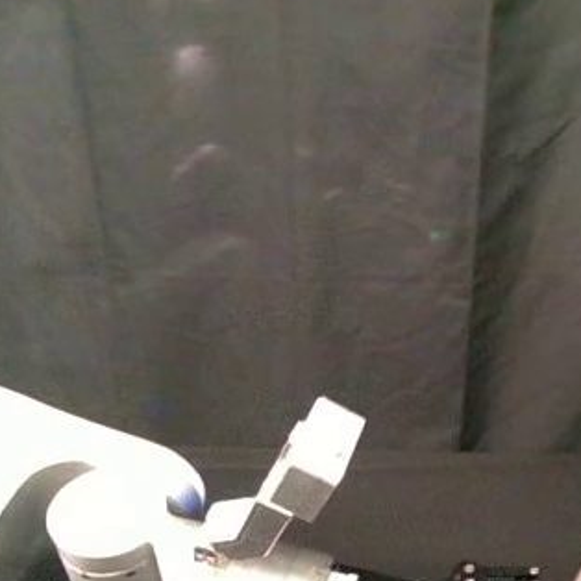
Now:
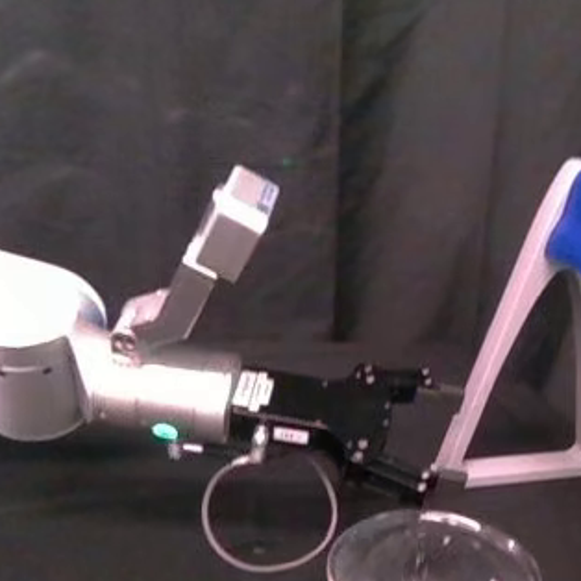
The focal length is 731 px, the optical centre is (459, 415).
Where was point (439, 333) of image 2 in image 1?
[573, 445]
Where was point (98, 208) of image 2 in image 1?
[235, 321]
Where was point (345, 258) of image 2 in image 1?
[476, 368]
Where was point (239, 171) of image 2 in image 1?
[320, 406]
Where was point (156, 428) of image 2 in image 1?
out of view
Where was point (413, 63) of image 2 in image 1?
[557, 172]
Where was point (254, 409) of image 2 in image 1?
out of view
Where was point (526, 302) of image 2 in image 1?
out of view
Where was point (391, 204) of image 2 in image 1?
[527, 314]
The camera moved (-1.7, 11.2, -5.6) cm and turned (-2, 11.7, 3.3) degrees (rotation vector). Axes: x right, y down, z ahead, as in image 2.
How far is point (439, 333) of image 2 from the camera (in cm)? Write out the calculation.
Same point in image 1: (573, 445)
Lens distortion: small
Corrected for the turn = (573, 445) rotated by (2, -11.7, -3.3) degrees = (424, 417)
Disparity in y = 417 - 333 = 84 px
Pixels from centre = 417 - 415 = 2 px
Depth = (focal length · move down - pixels from centre · move ahead) / disparity = (731 · 11.2 - 2 · (-5.6)) / 84 = (8187.2 - (-11.2)) / 84 = 8198.4 / 84 = 97.6 cm
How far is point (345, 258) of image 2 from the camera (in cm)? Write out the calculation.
Same point in image 1: (476, 368)
Lens distortion: small
Corrected for the turn = (476, 368) rotated by (2, -11.7, -3.3) degrees = (322, 345)
Disparity in y = 345 - 258 = 87 px
Pixels from centre = 345 - 415 = -70 px
Depth = (focal length · move down - pixels from centre · move ahead) / disparity = (731 · 11.2 - (-70) · (-5.6)) / 87 = (8187.2 - 392) / 87 = 7795.2 / 87 = 89.6 cm
